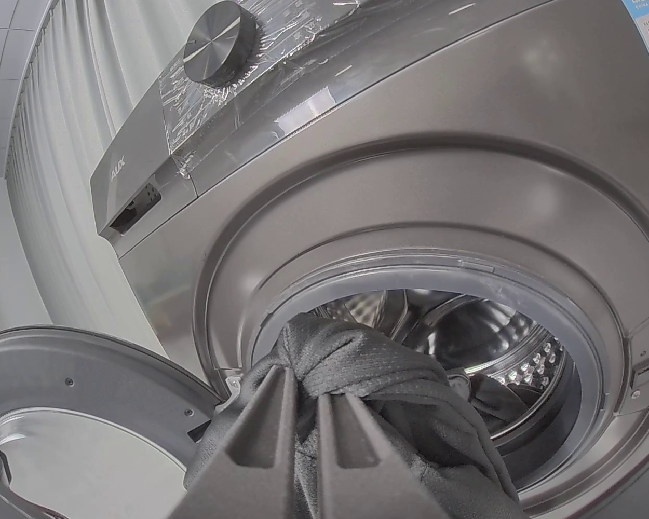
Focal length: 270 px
Quick check: how far is the spot at x=495, y=128 from the spot at x=220, y=226? I need it in mm. Reply in plain English.
Best guess: 191mm.
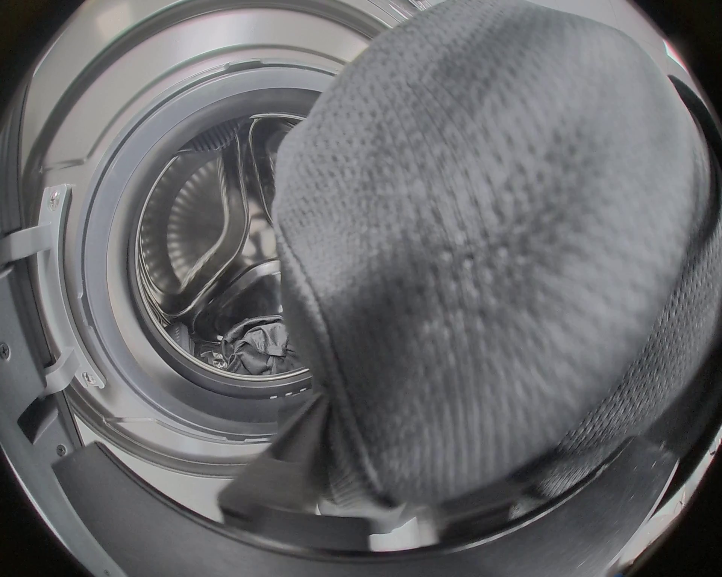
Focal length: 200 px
Quick check: how far is the spot at x=201, y=252 from the spot at x=273, y=289? I need it in mm. Reply in plain English.
Best guess: 166mm.
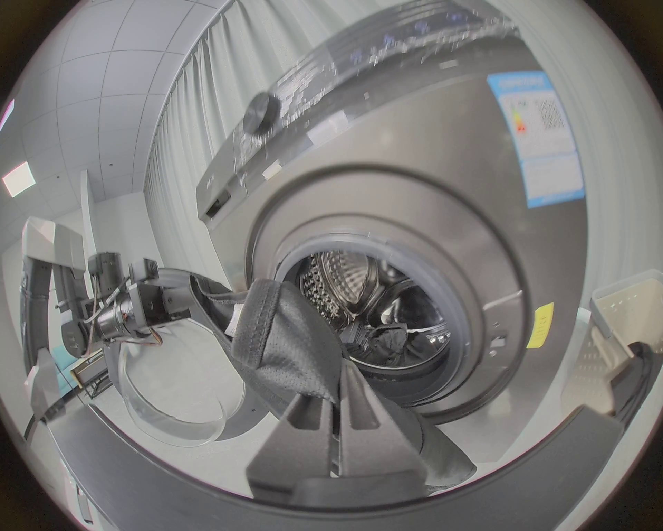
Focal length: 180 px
Quick check: how far is the spot at x=399, y=115 from the spot at x=325, y=109? I need it in mm. Reply in plain English.
Best guess: 73mm.
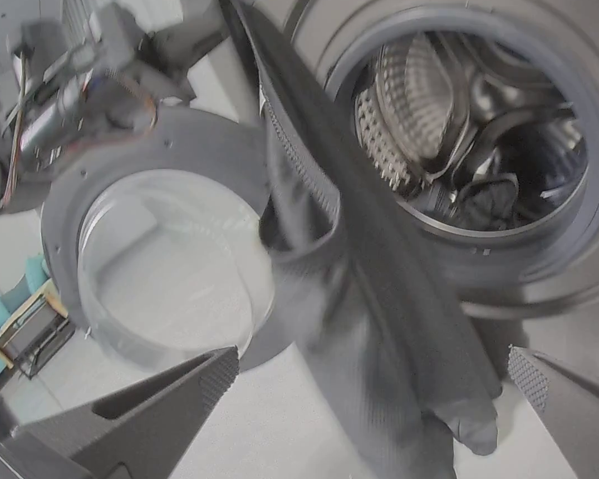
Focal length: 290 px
Quick check: how far is the spot at x=404, y=116 from the spot at x=155, y=194? I need it in mm. Reply in plain English.
Best guess: 488mm.
